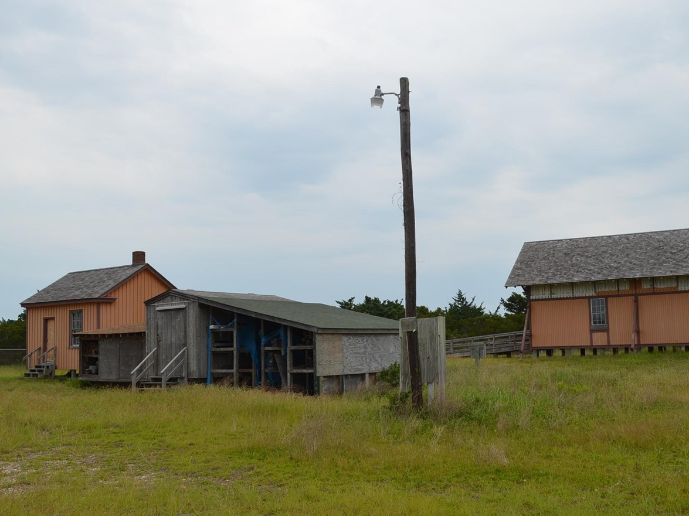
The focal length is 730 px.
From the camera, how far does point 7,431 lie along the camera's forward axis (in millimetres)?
13847

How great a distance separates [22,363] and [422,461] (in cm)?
3654

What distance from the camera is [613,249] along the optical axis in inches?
1451

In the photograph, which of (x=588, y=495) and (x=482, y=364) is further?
(x=482, y=364)

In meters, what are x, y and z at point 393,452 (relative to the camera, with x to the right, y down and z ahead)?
(0.75, 2.95, 10.98)

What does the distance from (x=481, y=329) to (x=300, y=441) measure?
39.9 metres

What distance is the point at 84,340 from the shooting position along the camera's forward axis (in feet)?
94.5

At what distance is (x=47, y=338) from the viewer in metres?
34.6

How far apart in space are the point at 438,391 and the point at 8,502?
8.33 m

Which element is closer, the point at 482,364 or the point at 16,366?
the point at 482,364

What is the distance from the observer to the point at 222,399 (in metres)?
17.4

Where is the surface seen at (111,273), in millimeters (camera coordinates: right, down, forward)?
(-11117, 758, 35469)

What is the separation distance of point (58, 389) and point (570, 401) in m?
18.1

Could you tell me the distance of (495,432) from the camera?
12437 mm

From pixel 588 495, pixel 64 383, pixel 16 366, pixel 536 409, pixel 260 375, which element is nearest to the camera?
pixel 588 495

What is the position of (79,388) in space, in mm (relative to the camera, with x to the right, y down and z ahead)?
(-9249, 4579, 26051)

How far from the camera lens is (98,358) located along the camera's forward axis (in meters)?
27.9

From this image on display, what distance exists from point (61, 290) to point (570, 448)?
29.5 metres

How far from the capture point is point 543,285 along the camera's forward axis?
36213 millimetres

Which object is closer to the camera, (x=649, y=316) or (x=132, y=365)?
(x=132, y=365)

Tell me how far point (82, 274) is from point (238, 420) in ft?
82.0

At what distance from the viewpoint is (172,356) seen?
24.1m

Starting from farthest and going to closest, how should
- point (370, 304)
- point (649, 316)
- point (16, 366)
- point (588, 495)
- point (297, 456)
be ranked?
point (370, 304) > point (16, 366) > point (649, 316) > point (297, 456) > point (588, 495)
